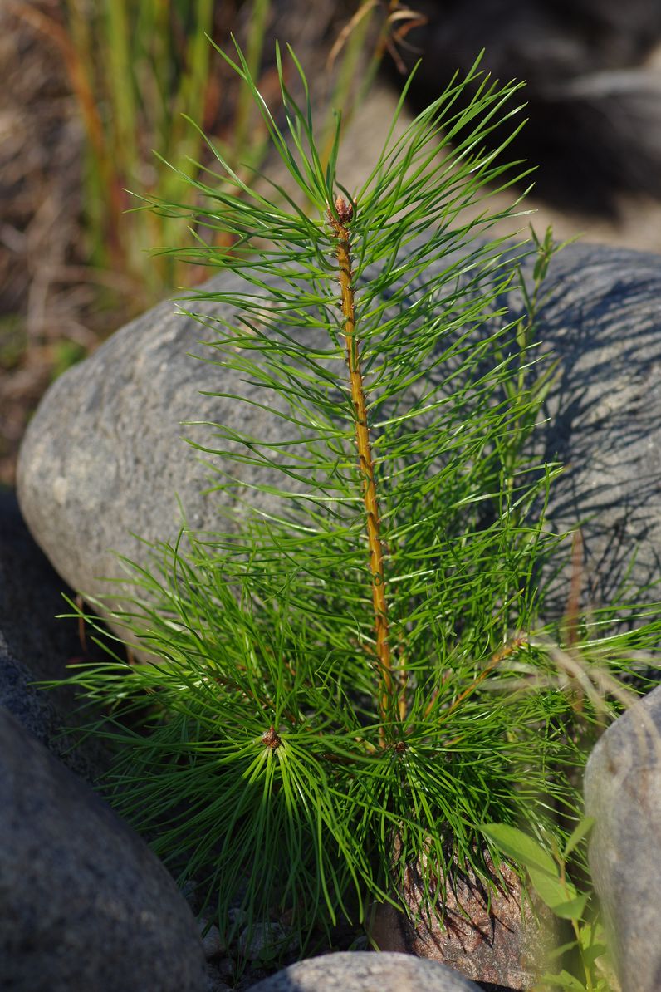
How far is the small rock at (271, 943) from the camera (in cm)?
106.8
